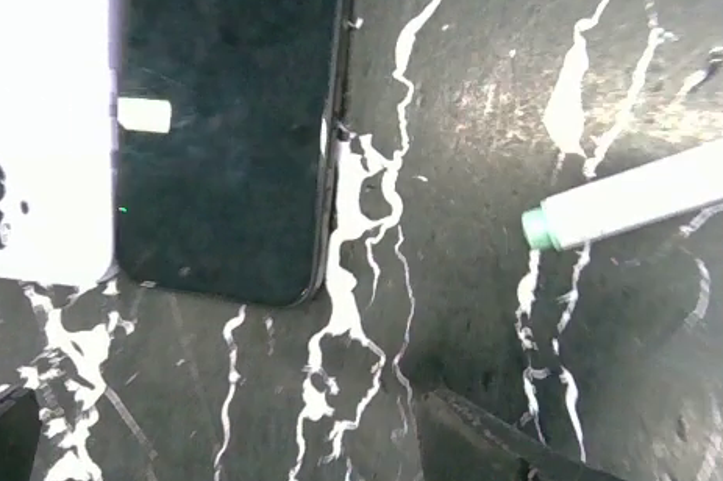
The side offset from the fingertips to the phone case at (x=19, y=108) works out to 7.5 centimetres left.
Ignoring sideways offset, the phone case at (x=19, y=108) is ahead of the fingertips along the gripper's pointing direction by 12.8 centimetres.
